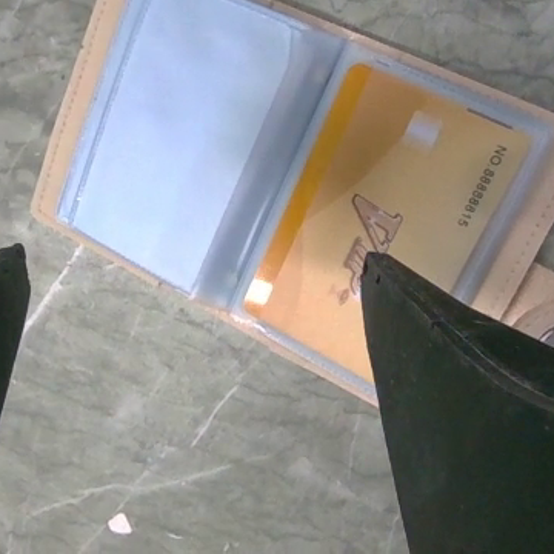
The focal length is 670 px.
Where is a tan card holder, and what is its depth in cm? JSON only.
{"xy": [270, 150], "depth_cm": 21.2}
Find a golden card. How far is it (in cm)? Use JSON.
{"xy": [414, 162], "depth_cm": 19.4}
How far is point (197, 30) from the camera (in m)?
0.213
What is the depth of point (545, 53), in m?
0.187
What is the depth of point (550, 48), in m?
0.186
